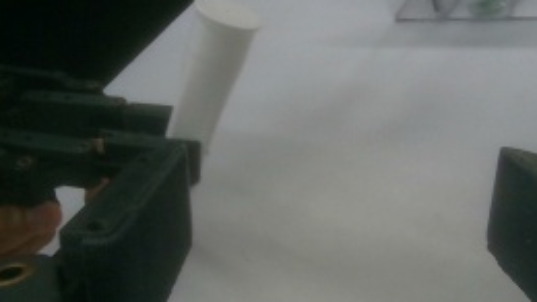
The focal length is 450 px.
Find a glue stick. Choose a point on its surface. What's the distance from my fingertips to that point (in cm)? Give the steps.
Where the fingertips would meet: at (334, 177), depth ≈ 11.2 cm
Glue stick: at (215, 81), depth ≈ 17.8 cm
Forward = object depth - fingertip depth = 17.8 - 11.2 = 6.6 cm
Right of the fingertips ≈ -4.2 cm
Down from the fingertips ≈ -3.3 cm
Straight-line distance = sqrt(forward^2 + right^2 + down^2) = sqrt(6.6^2 + (-4.2)^2 + (-3.3)^2) = 8.5 cm
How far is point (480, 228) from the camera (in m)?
0.19
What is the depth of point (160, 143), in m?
0.19
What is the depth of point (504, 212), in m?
0.10
